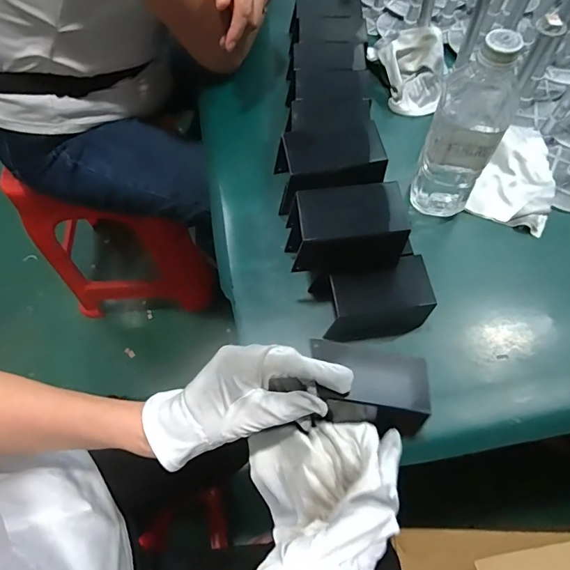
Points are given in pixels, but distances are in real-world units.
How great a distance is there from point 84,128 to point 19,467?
53.2 cm

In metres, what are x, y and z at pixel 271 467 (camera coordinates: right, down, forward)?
(-0.012, 0.166, 0.381)

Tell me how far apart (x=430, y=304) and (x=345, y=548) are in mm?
215

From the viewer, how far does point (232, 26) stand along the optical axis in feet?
1.578

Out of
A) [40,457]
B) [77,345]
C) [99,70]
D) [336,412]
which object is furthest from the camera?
[77,345]

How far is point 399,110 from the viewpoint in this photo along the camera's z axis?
0.574m

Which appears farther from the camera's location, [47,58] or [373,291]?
[47,58]

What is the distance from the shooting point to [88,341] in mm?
1193

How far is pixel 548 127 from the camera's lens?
52.3 cm

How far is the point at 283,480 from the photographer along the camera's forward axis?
1.223 ft

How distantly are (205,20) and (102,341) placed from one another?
940mm

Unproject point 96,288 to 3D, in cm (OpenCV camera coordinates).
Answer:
(-51.0, 0.8, 113.1)

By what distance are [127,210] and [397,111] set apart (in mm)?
473

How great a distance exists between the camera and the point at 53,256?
3.379 ft

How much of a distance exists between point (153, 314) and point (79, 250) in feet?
1.038

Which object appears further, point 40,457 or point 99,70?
point 99,70

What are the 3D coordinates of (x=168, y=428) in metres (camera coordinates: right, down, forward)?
(-0.094, 0.116, 0.338)

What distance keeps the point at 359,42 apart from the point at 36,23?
1.421 feet

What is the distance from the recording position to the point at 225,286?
0.473m

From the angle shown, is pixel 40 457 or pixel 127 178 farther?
pixel 127 178

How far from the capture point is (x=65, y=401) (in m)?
0.359

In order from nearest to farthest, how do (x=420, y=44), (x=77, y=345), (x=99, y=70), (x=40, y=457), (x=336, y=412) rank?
(x=336, y=412)
(x=40, y=457)
(x=420, y=44)
(x=99, y=70)
(x=77, y=345)

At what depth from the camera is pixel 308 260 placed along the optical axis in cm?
38.6
